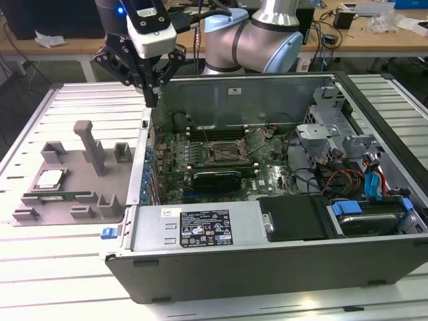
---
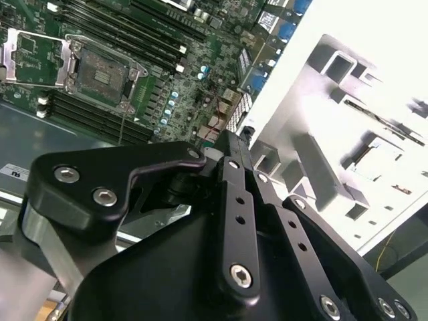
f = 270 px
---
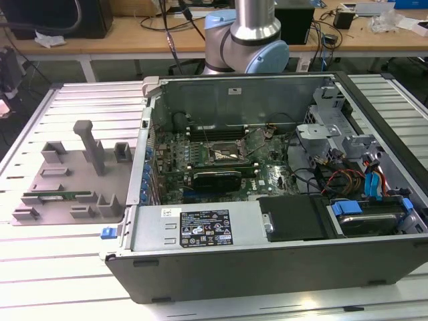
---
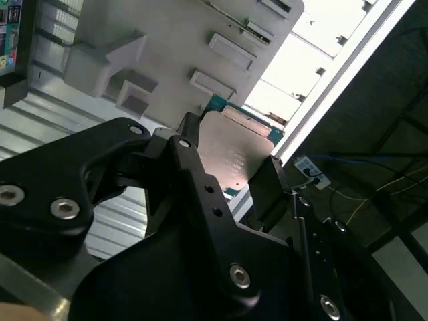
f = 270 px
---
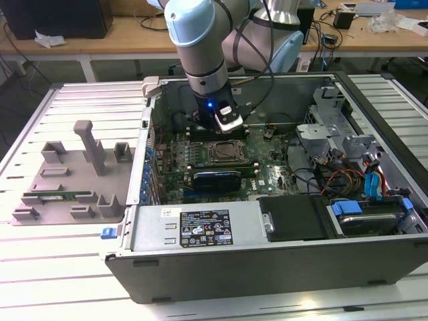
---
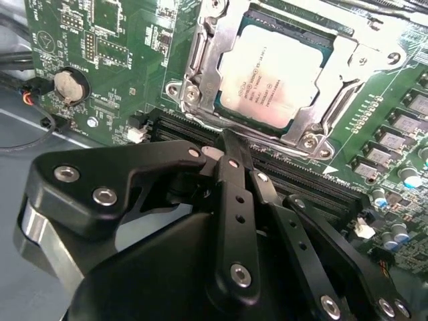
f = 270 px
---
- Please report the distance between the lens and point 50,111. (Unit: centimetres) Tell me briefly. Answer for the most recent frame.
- About 19.3 cm from the camera.
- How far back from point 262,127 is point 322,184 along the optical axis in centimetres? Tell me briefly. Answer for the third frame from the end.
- Around 126.8 cm deeper.
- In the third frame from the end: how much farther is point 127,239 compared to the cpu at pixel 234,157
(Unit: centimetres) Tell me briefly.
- It's 35.2 cm deeper.
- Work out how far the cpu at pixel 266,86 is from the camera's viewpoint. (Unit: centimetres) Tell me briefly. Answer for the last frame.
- Approximately 13.2 cm.
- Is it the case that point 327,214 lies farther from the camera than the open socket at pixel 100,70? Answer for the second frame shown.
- No
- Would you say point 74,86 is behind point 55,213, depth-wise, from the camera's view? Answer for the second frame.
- Yes
